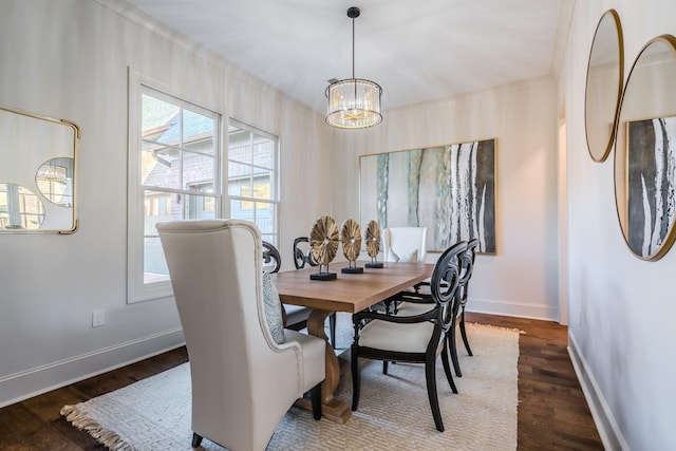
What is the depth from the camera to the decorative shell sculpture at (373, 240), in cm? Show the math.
Edge pixels: (373, 219), (373, 260)
Physical size across the line of sight ≈ 33.8 cm
Size in the image = 260 − 219 = 41 px
Focal length ≈ 330 px
Depth = focal length × physical size / size in the image = 330 × 33.8 / 41 = 272.0 cm
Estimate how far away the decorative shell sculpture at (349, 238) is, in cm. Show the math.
Edge pixels: (349, 218), (353, 262)
Physical size across the line of sight ≈ 31.3 cm
Size in the image = √((353 − 349)² + (262 − 218)²) = 44 px
Depth = focal length × physical size / size in the image = 330 × 31.3 / 44 = 234.8 cm
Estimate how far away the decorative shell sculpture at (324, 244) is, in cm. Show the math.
Edge pixels: (323, 215), (325, 266)
Physical size across the line of sight ≈ 31.9 cm
Size in the image = √((325 − 323)² + (266 − 215)²) = 51 px
Depth = focal length × physical size / size in the image = 330 × 31.9 / 51 = 206.4 cm
